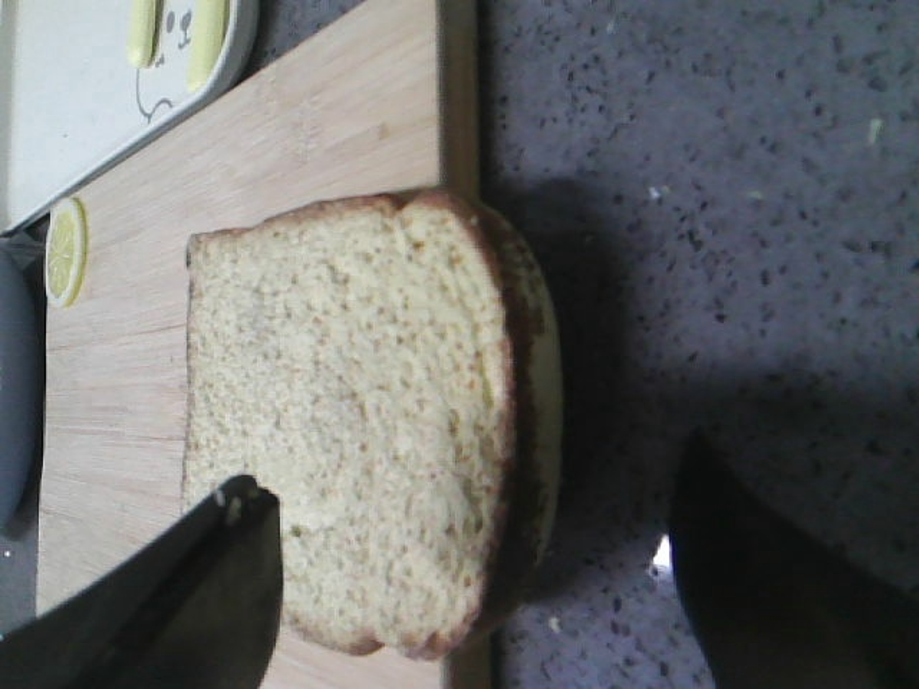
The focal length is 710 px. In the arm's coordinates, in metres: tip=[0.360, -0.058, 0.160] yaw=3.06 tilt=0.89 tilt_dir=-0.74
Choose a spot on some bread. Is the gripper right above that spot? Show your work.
Bread: at (375, 373)
Going straight down, the gripper lands at: (643, 496)
Error right in the picture ~ -0.047 m
Error up in the picture ~ 0.028 m
Picture right, in the arm's axes = (cos(yaw), sin(yaw)) = (cos(3.06), sin(3.06)) = (-0.997, 0.082)
Picture up, in the arm's axes = (-sin(yaw), cos(yaw)) = (-0.082, -0.997)
Move = error right * picture right + error up * picture up = -0.047 * (-0.997, 0.082) + 0.028 * (-0.082, -0.997) = (0.045, -0.032) m
Goal = tip + move = (0.360, -0.058) + (0.045, -0.032) = (0.405, -0.090) m
Distance to move = sqrt(0.045**2 + (-0.032)**2) = 0.055 m
Lined up (within 0.02 m)? 0.055 >= 0.02, so no
